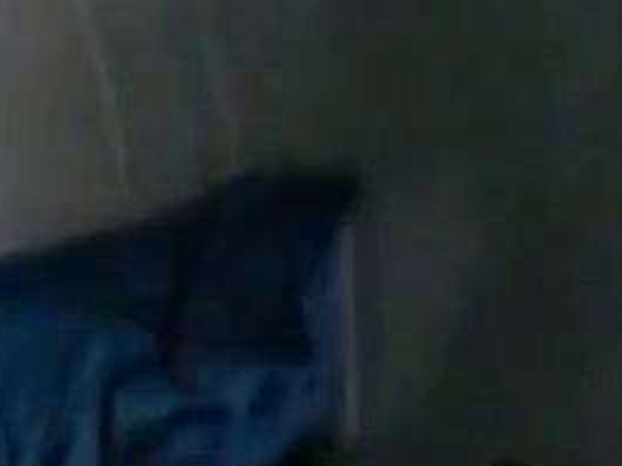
**How far back from the lens is the clothes at pixel (147, 369)?**
About 346 millimetres.

**What distance is point (450, 40) from the camera at?**
About 295 millimetres.

**Distance to point (171, 264) exceeds distance to point (555, 366) by how much?**
About 69 millimetres.

**Is point (278, 436) more distant from the camera than 100 millimetres? (yes/no)**
Yes.

**Which lies at the greater depth: point (618, 187) or point (85, 199)?**
Point (85, 199).

**Find the distance between point (85, 329) and the camera.**
About 382 millimetres.

